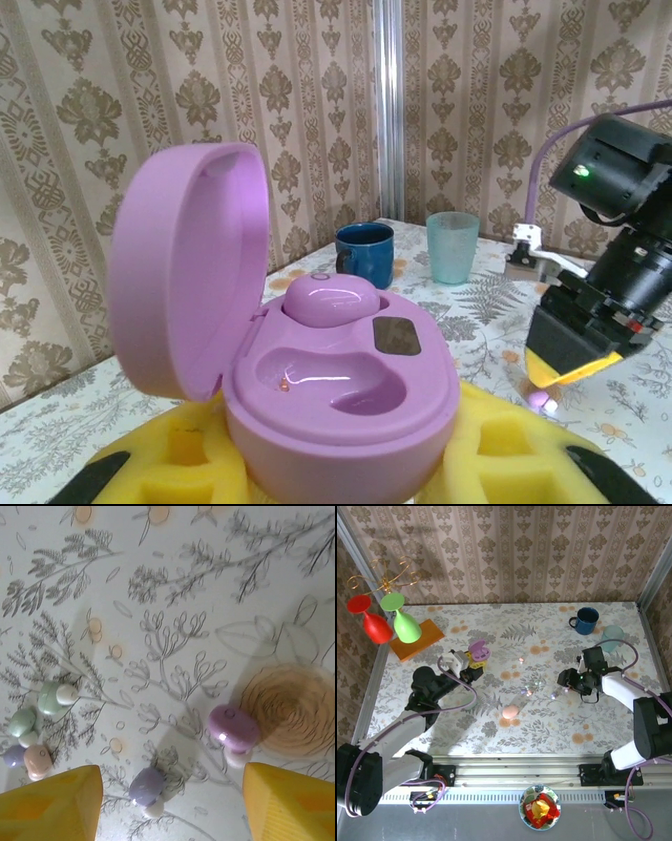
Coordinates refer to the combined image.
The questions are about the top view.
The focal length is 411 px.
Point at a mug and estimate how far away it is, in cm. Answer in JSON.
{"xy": [363, 252], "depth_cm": 58.5}
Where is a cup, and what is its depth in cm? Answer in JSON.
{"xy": [451, 247], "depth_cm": 59.4}
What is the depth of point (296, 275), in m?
0.70
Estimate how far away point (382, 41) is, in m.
0.80
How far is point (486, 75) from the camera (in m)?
0.73
